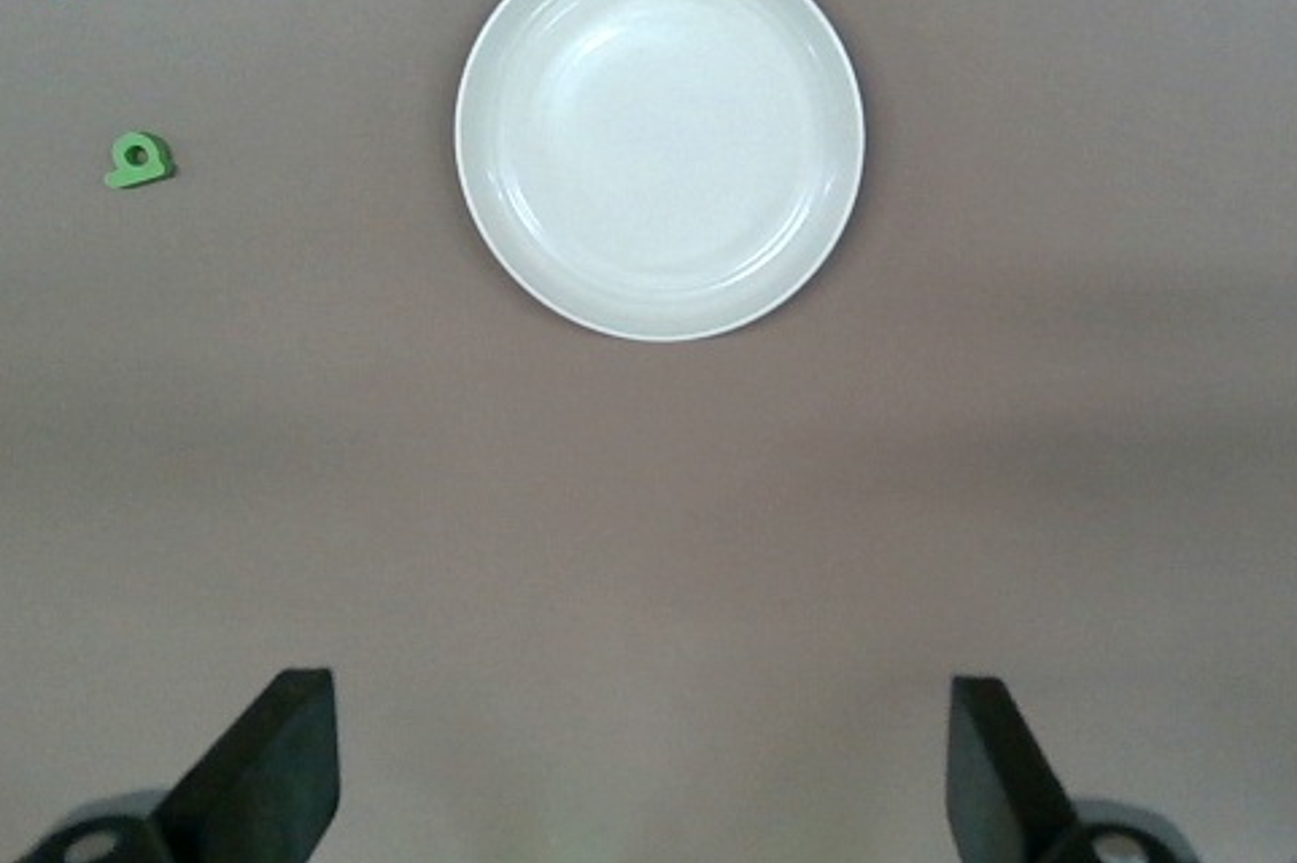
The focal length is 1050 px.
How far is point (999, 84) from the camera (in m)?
0.523
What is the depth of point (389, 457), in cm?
57.4
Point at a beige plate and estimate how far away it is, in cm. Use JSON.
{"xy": [656, 136], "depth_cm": 52.5}
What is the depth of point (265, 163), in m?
0.532
